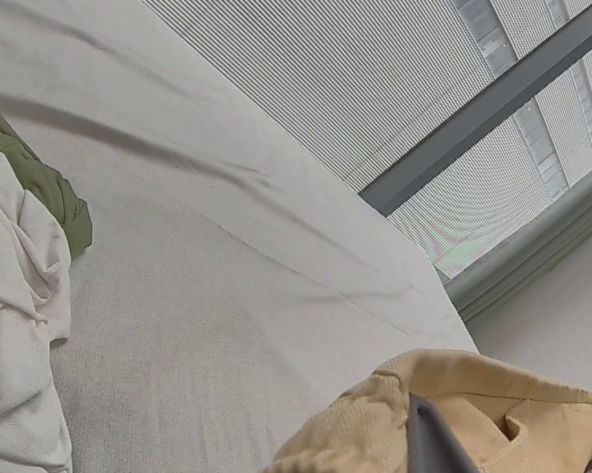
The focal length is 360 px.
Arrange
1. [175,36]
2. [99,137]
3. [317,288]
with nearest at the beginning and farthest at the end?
[99,137] → [317,288] → [175,36]

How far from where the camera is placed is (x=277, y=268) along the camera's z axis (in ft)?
1.871

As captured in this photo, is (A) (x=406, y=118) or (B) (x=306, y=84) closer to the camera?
(B) (x=306, y=84)

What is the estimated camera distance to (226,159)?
2.211 feet

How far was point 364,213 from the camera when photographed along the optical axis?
4.010 ft

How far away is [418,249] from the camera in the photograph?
4.983 ft

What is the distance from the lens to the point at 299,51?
1.134m

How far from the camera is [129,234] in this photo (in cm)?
38.7

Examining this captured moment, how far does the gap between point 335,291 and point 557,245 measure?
1689 millimetres

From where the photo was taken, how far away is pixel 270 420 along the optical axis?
14.20 inches

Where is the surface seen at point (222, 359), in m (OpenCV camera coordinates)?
(-0.080, 0.129, 0.374)

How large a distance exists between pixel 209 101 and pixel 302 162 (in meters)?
0.342

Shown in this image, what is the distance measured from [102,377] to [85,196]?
192 mm

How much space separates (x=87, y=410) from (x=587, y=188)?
2090mm

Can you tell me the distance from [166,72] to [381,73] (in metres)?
0.819

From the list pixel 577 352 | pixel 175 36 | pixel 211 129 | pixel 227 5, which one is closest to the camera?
pixel 211 129

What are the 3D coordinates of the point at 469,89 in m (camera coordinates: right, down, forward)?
(0.702, -0.623, 1.294)

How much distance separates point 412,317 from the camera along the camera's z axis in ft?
2.889

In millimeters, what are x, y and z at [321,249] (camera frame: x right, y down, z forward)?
(52, 26, 736)

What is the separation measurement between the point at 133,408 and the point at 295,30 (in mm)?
1155

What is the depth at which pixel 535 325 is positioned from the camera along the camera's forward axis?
5.590 ft

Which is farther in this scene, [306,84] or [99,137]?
[306,84]

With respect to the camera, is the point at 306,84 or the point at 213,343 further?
the point at 306,84
